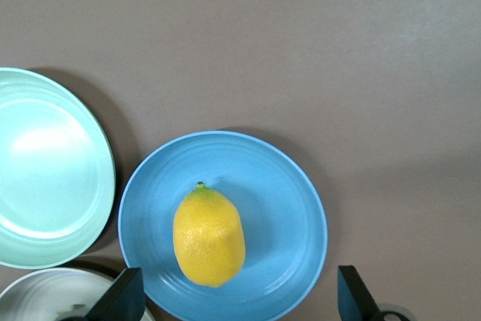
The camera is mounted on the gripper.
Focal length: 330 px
Q: If the end effector wanted to touch the bare mint-green plate at [39, 166], how should it shift along each of its own axes (cm)? Leave out the unit. Count right and up and forward as positive.
A: (-21, 3, 16)
Q: How far forward along the gripper's pointing direction does the blue plate at [278, 201] sit relative to the gripper's fingertips (cm)? Leave out the unit.
A: 15
Q: How far across, left or right, is the blue plate at [278, 201] from the jaws (cm)? Leave out the unit. Use signs: + is right.
A: 3
Q: Is the yellow lemon rightward of where the gripper currently is?
A: no
